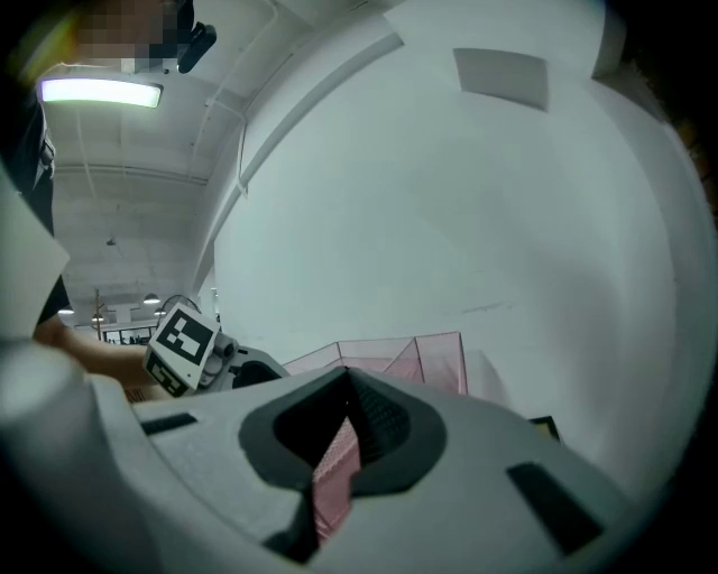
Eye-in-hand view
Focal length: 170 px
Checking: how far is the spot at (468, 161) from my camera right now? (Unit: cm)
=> About 29.6cm.
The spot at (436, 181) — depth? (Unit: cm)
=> Maybe 34.3cm.
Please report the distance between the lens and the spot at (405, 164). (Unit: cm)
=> The depth is 38.0cm.
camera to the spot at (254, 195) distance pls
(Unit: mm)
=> It's 875mm away.
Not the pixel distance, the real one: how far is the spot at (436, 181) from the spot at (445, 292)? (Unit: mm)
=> My estimate is 265mm.
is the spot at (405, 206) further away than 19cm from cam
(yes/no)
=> yes
